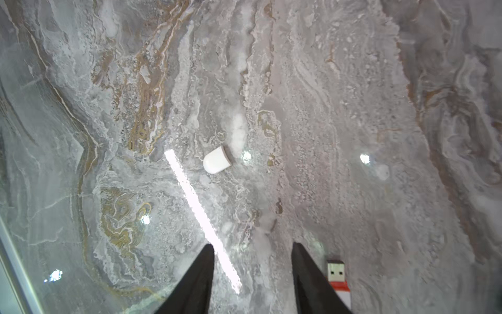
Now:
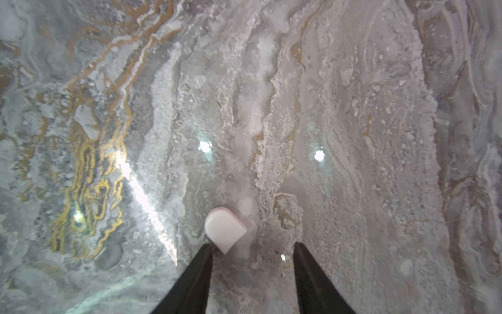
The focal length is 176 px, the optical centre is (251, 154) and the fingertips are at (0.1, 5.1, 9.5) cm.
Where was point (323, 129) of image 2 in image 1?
[292, 61]
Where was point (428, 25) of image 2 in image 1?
out of view
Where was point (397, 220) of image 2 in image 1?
[367, 129]
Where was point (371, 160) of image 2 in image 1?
[336, 81]
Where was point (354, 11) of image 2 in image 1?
out of view
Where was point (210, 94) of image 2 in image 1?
[212, 48]
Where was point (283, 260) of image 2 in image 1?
[267, 160]
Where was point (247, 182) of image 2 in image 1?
[238, 103]
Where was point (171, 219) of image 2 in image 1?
[191, 130]
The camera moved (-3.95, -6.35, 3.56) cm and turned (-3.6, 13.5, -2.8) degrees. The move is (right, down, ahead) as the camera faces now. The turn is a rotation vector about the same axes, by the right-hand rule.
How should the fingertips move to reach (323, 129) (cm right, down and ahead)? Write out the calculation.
In image 1: (292, 61)
Lens distortion: small, but non-square pixels can throw off triangulation
Depth by eye ≈ 10.5 cm
Right of the camera = (x − centre x) × depth / focal length = (323 − 251) × 10.5 / 176 = 4.3 cm
Down from the camera = (y − centre y) × depth / focal length = (129 − 154) × 10.5 / 176 = -1.5 cm
Offset = (right, down, depth) − fingertips = (4.3, -1.5, 10.5) − (0.1, 5.1, 9.5) = (4.2, -6.6, 1.0) cm
Is that point where the fingertips would close? no
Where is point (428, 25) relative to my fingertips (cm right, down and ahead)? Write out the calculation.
In image 1: out of view, so can't triangulate
Depth by eye ≈ 11.3 cm
Right of the camera ≈ 11.4 cm
Down from the camera ≈ -7.7 cm
Offset = (right, down, depth) − fingertips = (11.4, -7.7, 11.3) − (0.1, 5.1, 9.5) = (11.3, -12.8, 1.8) cm
Is that point where the fingertips would close? no
